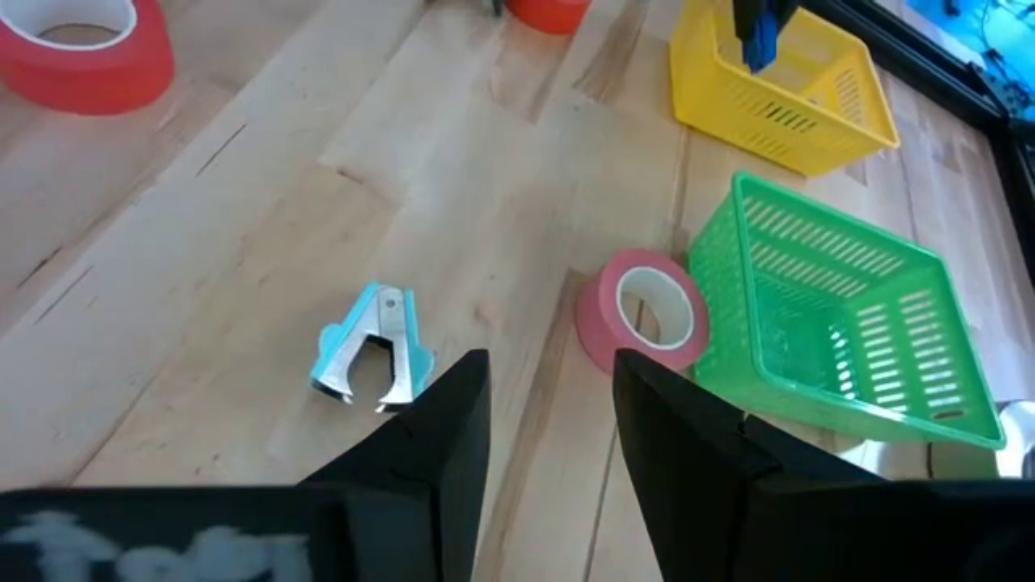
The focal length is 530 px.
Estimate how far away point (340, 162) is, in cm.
24.8
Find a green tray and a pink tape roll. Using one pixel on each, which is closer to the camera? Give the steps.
Green tray: at (838, 353), depth ≈ 31.8 cm
Pink tape roll: at (641, 274), depth ≈ 26.1 cm
Compare the depths: 26.1 < 31.8
Closer to the camera: pink tape roll
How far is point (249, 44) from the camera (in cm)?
25.7
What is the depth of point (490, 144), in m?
0.288
